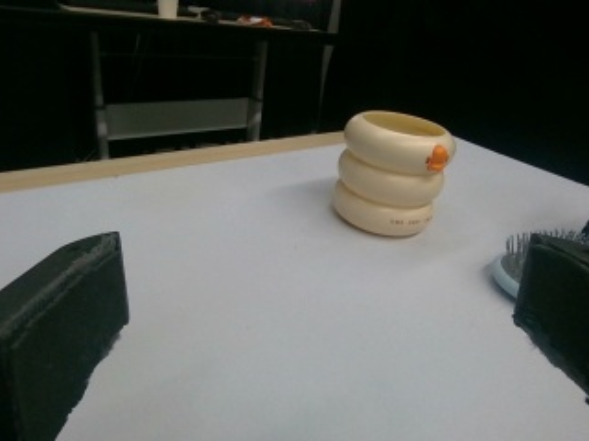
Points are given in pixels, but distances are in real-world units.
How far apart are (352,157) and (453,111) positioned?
1255 millimetres

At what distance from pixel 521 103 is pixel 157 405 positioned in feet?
4.64

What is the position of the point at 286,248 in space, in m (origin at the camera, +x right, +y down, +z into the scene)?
(-0.007, 0.025, 0.346)

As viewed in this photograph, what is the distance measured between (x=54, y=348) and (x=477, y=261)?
0.38 m

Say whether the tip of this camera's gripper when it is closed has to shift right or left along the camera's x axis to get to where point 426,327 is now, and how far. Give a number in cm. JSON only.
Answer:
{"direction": "right", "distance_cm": 8.6}

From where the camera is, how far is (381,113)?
1.344 feet

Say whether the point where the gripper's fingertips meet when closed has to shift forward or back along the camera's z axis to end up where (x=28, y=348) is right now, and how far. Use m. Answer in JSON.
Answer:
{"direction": "back", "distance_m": 0.059}

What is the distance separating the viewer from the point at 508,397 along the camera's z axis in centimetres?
24.2

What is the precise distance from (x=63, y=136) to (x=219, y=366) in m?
1.37

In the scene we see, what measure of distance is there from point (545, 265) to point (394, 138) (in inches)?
10.71

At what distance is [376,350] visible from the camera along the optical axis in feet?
0.85

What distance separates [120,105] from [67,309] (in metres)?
1.74

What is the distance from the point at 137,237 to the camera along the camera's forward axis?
32.8cm

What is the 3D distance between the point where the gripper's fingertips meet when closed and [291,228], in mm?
265

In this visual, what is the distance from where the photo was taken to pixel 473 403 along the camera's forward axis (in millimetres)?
234

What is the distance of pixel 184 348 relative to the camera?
9.34 inches

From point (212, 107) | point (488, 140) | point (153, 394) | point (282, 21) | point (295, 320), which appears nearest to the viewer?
point (153, 394)

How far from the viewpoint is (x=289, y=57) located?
2250 millimetres

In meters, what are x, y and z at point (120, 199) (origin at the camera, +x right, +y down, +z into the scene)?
(-0.167, -0.020, 0.379)

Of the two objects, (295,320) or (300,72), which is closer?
(295,320)

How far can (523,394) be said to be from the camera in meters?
0.24

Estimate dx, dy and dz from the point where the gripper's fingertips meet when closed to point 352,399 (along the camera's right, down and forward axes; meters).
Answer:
(0.025, 0.093, 0.110)

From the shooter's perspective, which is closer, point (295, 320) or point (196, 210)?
point (295, 320)

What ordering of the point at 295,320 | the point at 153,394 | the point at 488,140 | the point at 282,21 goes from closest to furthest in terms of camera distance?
the point at 153,394, the point at 295,320, the point at 488,140, the point at 282,21

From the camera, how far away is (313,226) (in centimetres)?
38.6

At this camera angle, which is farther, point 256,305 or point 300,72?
point 300,72

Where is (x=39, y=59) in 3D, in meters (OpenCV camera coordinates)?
(-0.784, -0.495, 1.201)
